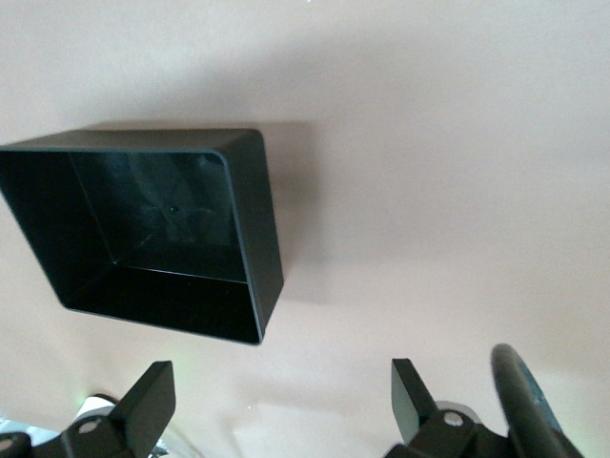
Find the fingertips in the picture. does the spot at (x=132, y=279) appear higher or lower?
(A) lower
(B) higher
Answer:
B
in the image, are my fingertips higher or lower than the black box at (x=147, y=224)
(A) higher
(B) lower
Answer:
B
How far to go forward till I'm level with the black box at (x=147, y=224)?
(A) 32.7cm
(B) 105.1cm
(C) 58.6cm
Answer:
A
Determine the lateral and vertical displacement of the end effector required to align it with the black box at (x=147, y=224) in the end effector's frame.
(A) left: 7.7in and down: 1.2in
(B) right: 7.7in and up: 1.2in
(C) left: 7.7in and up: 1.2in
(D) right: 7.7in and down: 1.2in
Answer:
C
